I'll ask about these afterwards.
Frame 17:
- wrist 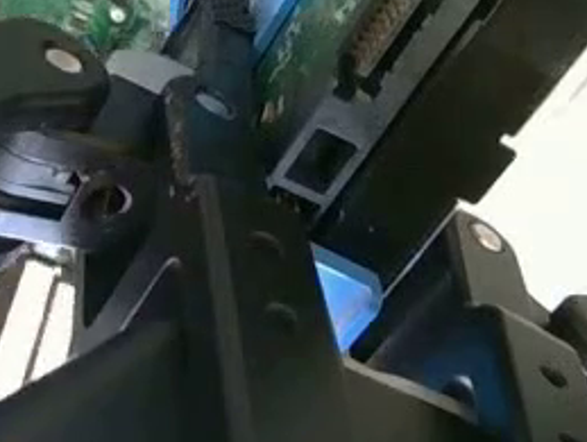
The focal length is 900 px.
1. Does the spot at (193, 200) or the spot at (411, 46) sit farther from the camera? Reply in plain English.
the spot at (411, 46)
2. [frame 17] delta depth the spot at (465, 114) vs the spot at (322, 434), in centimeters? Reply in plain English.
Approximately 4.7 centimetres.
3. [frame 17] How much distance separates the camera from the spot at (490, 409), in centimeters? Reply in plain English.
Approximately 9.3 centimetres.
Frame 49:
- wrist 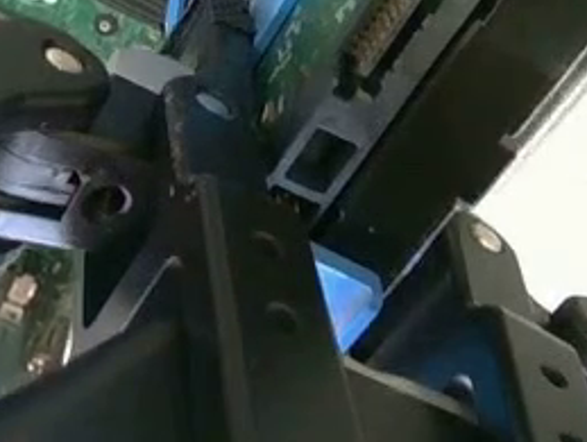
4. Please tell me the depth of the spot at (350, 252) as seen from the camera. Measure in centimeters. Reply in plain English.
The depth is 13.1 centimetres.
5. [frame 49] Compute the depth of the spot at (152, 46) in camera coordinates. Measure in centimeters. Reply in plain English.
I'd say 43.0 centimetres.
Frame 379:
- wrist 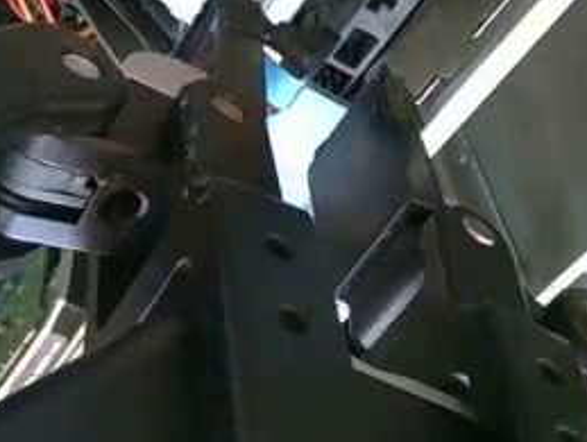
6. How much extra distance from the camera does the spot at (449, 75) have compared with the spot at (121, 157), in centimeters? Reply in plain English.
Roughly 6.6 centimetres.
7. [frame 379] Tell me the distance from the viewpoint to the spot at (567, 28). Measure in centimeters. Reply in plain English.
25.6 centimetres from the camera.
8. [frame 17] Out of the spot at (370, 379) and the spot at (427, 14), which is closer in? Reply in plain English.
Pretty sure it's the spot at (370, 379).
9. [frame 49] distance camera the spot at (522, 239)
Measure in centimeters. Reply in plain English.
Maybe 53.1 centimetres.
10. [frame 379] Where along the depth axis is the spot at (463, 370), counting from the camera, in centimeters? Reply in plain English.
9.7 centimetres, roughly.
